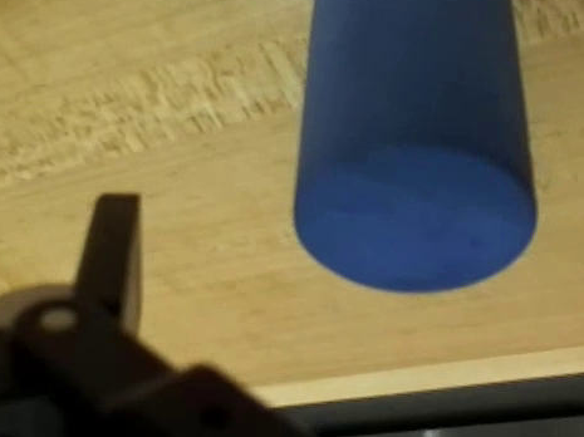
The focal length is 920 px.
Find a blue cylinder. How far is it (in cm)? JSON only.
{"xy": [413, 186], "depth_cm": 13.3}
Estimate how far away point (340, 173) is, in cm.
13.4
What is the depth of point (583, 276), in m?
0.263
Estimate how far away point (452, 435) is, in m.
2.177
